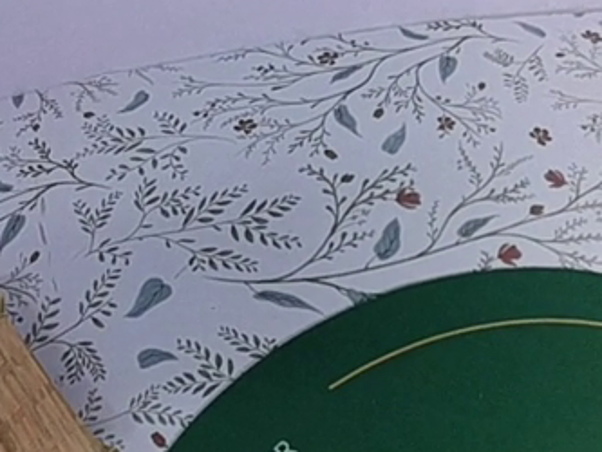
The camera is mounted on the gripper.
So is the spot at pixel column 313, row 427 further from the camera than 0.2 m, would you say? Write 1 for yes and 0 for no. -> 1
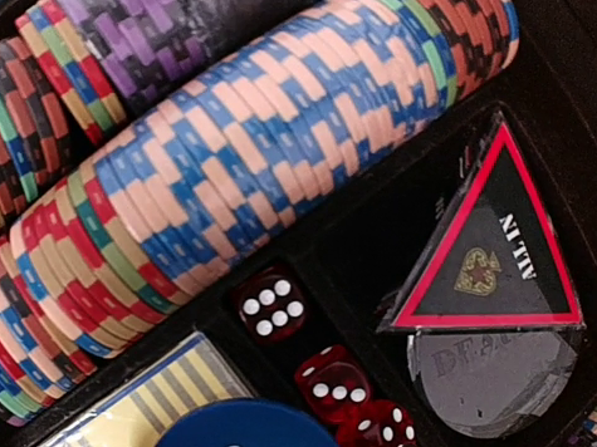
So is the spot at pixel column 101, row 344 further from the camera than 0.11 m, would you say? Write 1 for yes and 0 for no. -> 0
